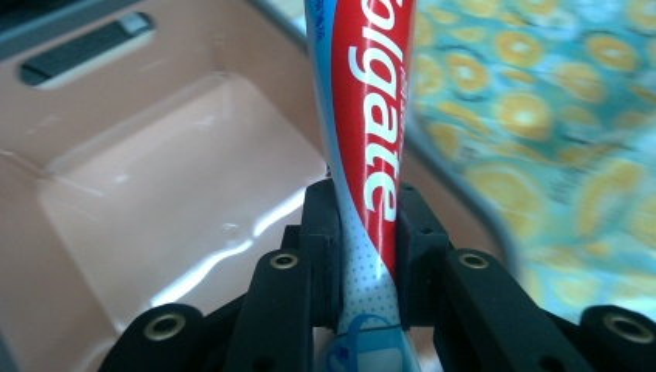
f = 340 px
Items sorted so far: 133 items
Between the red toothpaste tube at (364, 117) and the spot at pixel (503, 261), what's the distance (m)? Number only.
0.113
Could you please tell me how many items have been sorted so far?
So far, 133 items have been sorted.
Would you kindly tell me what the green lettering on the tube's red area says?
The large lettering on the red area is actually white, and the visible part reads "olgate".
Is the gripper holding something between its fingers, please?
Yes, the gripper is holding something between its fingers.
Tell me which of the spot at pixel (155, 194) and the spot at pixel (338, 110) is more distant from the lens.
spot at pixel (155, 194)
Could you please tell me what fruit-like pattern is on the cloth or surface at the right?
Orange citrus slices
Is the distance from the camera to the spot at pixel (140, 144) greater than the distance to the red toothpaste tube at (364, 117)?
yes
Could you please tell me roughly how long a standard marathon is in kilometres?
About 42 kilometres
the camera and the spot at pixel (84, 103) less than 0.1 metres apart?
no
